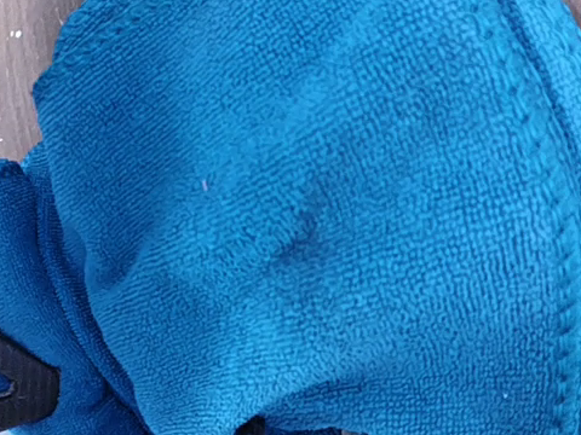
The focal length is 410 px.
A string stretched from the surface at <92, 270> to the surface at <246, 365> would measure 5.4 centimeters.
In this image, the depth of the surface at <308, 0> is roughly 7.0 centimeters.
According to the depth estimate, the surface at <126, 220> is 9.9 centimeters from the camera.
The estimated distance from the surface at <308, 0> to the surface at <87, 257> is 8.7 centimeters.
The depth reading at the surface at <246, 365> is 8.2 centimeters.
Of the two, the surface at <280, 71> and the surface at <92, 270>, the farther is the surface at <92, 270>.
